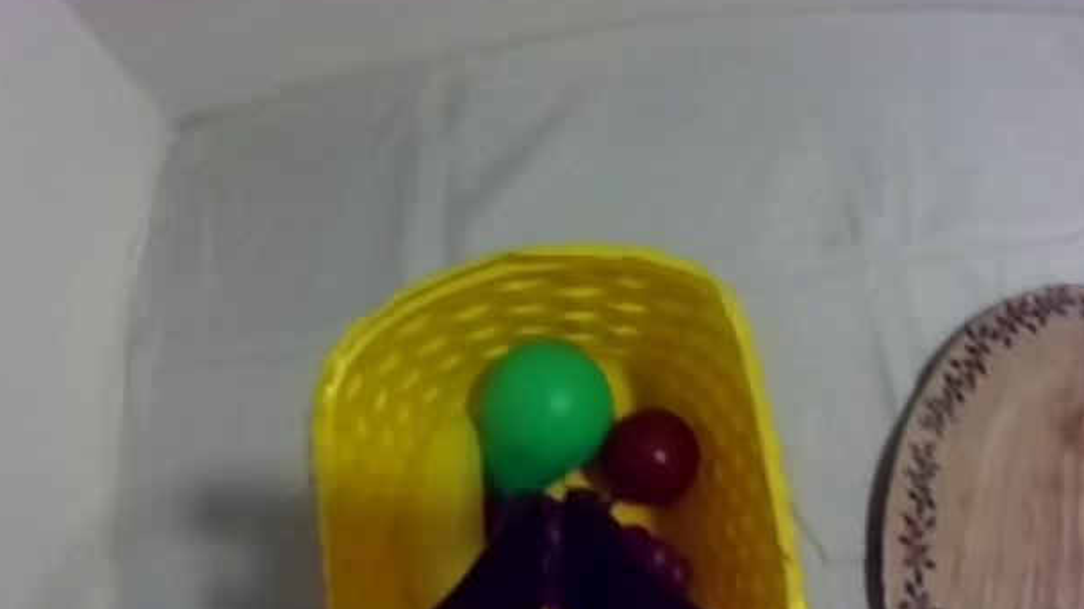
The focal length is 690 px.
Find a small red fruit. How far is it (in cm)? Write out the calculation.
Pixel: (651, 447)
Edge pixels: (603, 448), (698, 463)
Apparent span = sqrt((698 - 603)^2 + (463 - 448)^2) = 96 px
Real span ≈ 4.9 cm
Depth = focal length * real span / apparent span = 690 * 4.9 / 96 = 35.2 cm
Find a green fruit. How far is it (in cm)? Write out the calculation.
Pixel: (546, 394)
Edge pixels: (536, 342), (554, 481)
Apparent span = sqrt((554 - 536)^2 + (481 - 342)^2) = 140 px
Real span ≈ 7.1 cm
Depth = focal length * real span / apparent span = 690 * 7.1 / 140 = 35.0 cm
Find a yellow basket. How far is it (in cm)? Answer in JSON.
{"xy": [617, 300], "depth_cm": 33.2}
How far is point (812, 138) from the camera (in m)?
0.43
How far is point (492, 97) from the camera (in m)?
0.49
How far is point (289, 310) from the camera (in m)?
0.45
